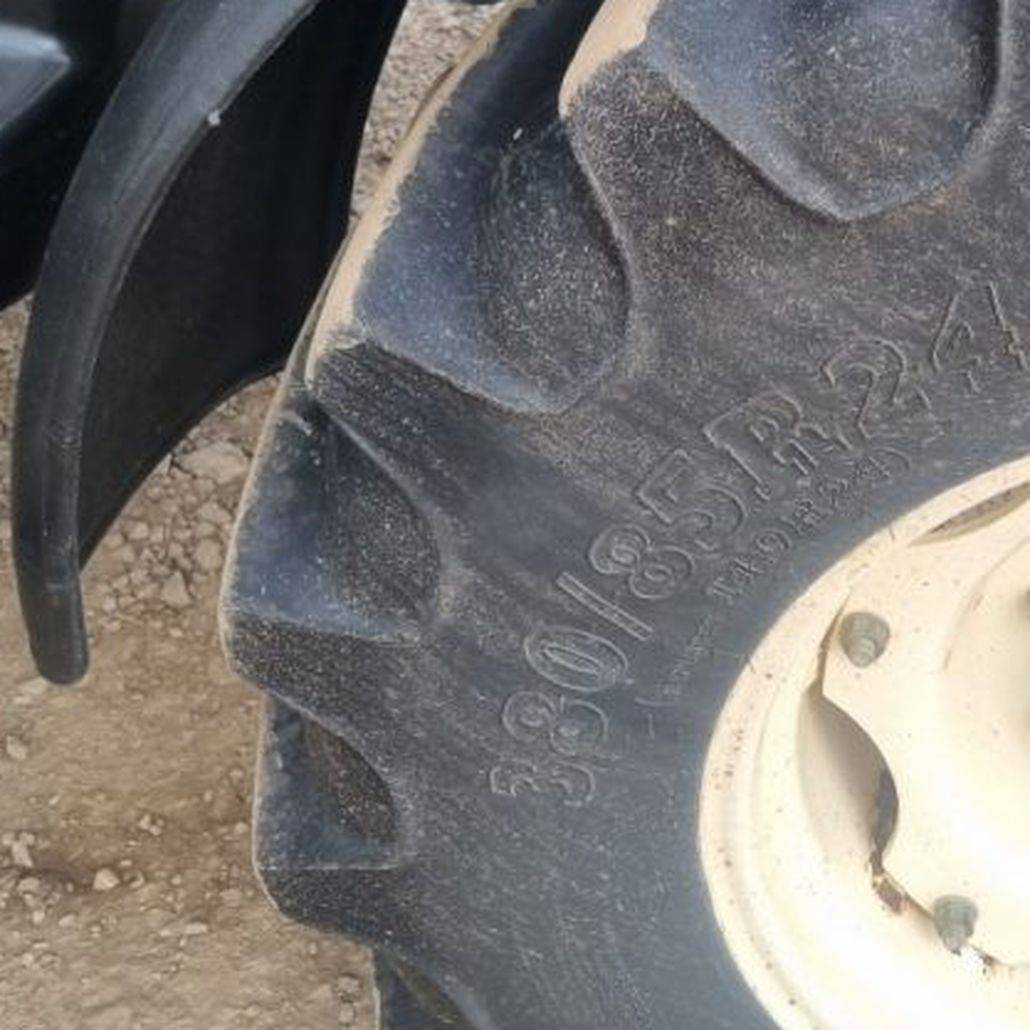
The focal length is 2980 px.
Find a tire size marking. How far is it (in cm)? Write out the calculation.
Pixel: (734, 532)
Edge pixels: (487, 779), (996, 285)
Size in pixels = sqrt((996 - 487)^2 + (779 - 285)^2) = 709 px
Physical size ≈ 37.2 cm
Depth = focal length * physical size / size in pixels = 2980 * 37.2 / 709 = 156.4 cm
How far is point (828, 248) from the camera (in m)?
1.484
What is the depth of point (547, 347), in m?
1.533
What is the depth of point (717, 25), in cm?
147.7
